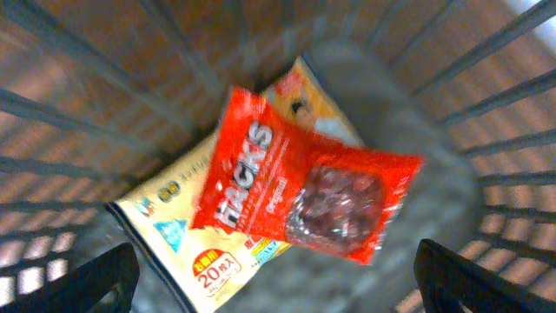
Please say distance from gripper finger tip until the red snack bag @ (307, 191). Give it in cm. Just the number.
13.3
